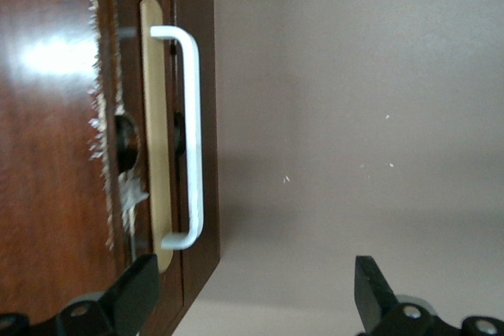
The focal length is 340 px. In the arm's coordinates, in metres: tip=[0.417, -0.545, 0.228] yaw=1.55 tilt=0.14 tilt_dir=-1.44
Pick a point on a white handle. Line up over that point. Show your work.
White handle: pixel (174, 241)
Where the gripper would land: (296, 178)
Offset right in the image ~ -0.080 m
Offset up in the image ~ -0.017 m
Image right, in the arm's axes = (cos(yaw), sin(yaw)) = (cos(1.55), sin(1.55)) = (0.021, 1.000)
Image up, in the arm's axes = (-sin(yaw), cos(yaw)) = (-1.000, 0.021)
Move = offset right * image right + offset up * image up = -0.080 * (0.021, 1.000) + (-0.017) * (-1.000, 0.021) = (0.015, -0.080) m
New position = tip + move = (0.417, -0.545) + (0.015, -0.080) = (0.432, -0.625) m
Distance to move = sqrt(0.015**2 + (-0.080)**2) = 0.081 m
Lined up to begin with (within 0.02 m)? 0.081 >= 0.02, so no
